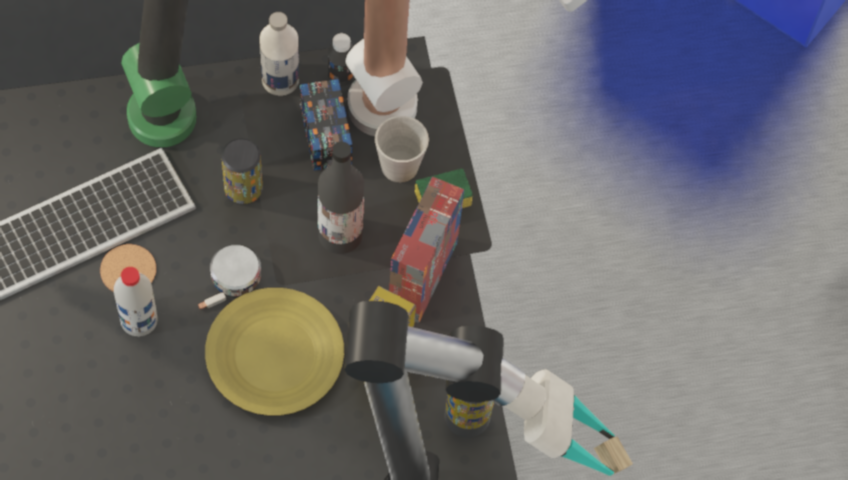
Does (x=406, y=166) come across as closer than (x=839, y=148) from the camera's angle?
Yes

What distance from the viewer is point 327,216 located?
327.0 cm

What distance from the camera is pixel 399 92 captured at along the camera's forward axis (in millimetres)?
3381

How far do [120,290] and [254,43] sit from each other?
95.6 centimetres

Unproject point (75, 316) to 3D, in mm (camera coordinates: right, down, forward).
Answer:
(-586, 129, 3308)

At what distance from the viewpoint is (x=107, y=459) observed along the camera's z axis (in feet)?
10.492

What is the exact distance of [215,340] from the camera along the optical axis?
3282 mm

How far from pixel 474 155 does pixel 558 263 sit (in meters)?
0.325

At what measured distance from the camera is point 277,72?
3446 millimetres

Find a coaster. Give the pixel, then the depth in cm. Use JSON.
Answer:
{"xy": [126, 259], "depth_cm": 335.5}

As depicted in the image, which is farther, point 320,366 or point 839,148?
point 839,148

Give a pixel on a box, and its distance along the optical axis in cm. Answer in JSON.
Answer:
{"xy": [427, 244], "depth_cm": 317.3}

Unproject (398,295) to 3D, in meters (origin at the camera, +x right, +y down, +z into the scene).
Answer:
(-0.042, 0.092, 3.269)

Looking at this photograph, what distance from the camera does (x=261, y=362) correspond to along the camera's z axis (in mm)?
3282

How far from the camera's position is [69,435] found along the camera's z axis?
126.51 inches

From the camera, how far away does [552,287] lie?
4.334m

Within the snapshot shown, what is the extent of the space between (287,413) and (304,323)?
170mm

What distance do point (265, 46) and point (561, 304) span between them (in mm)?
1187
